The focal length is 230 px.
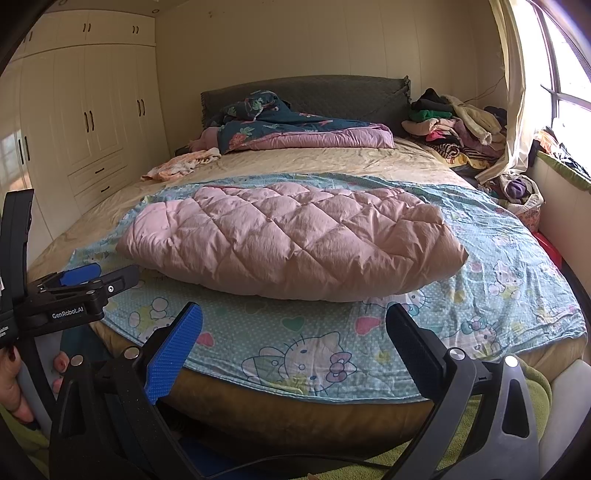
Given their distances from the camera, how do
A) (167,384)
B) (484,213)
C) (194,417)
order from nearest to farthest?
(167,384), (194,417), (484,213)

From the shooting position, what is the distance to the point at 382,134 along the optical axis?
1291mm

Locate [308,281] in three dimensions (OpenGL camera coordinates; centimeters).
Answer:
(1.7, -4.6, -26.6)

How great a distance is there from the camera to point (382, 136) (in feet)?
4.225

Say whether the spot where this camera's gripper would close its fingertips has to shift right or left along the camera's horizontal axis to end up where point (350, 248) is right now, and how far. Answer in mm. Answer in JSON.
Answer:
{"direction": "right", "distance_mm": 66}

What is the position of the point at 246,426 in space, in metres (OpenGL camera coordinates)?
(-0.062, -0.237, -0.216)

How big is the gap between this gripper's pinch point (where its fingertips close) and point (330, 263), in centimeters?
13.8

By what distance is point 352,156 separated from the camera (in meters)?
1.100

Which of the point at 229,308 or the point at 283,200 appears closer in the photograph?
the point at 229,308

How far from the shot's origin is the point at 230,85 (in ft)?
6.712

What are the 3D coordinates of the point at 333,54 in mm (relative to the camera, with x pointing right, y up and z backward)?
(413, 1945, -1727)

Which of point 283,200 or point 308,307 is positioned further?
point 283,200

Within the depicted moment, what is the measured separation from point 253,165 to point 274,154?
0.881 feet

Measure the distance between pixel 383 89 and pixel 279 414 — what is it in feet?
7.919

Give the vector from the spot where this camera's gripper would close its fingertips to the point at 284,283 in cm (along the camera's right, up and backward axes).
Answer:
(-1.3, -1.3, -14.7)

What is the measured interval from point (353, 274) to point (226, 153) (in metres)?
1.508

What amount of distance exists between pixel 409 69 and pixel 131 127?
10.318 feet

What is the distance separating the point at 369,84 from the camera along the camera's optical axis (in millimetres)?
1724

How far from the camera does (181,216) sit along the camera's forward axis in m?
0.389

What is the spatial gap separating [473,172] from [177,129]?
3.264m

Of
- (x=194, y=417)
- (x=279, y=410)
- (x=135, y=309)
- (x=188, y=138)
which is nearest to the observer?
(x=279, y=410)

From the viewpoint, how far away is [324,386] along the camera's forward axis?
0.223 metres

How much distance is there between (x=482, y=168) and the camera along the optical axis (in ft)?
4.199

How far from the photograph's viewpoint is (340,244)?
269 millimetres

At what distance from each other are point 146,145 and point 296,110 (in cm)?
186.0

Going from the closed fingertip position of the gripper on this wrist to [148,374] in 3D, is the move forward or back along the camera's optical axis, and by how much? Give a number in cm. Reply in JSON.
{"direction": "back", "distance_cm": 6.9}

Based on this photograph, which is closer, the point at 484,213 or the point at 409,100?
the point at 484,213
